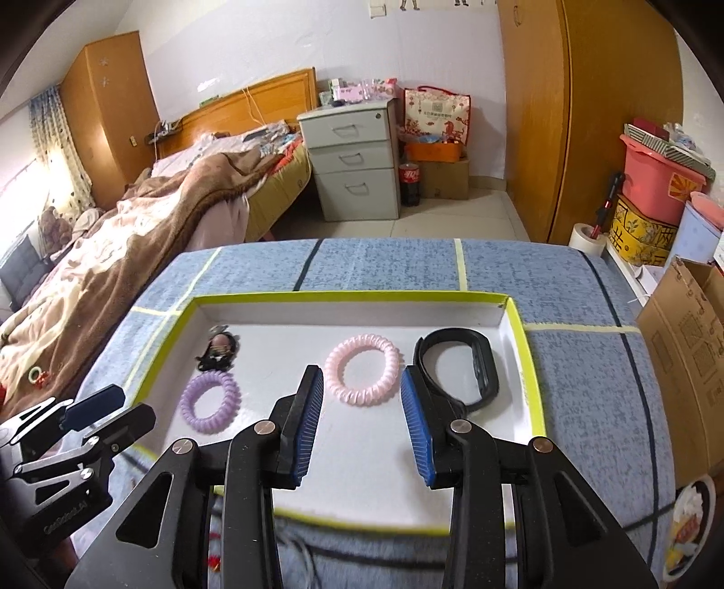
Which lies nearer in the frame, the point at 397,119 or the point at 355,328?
the point at 355,328

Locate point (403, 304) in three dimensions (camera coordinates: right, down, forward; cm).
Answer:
(3.1, 0.0, 19.8)

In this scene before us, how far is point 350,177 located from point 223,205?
2.136 ft

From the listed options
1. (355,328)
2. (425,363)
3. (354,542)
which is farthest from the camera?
(355,328)

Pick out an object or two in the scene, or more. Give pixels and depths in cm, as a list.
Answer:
- green-rimmed shallow box [527,363]: 14.2 cm

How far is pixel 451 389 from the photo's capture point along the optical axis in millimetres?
169

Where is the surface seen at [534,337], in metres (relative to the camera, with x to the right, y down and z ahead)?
(0.134, 0.026, 0.183)

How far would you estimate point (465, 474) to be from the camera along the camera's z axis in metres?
0.06

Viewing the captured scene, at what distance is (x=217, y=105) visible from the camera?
4.270ft

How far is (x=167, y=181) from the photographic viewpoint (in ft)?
4.04

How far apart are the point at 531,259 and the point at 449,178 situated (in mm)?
1253

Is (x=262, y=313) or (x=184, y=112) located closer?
(x=262, y=313)

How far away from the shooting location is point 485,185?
1.45m

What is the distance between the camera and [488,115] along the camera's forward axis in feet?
3.77

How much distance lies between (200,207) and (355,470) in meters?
0.74

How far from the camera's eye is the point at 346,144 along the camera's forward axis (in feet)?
3.47

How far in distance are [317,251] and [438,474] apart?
267mm

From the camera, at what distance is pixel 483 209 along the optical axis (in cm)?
130.1
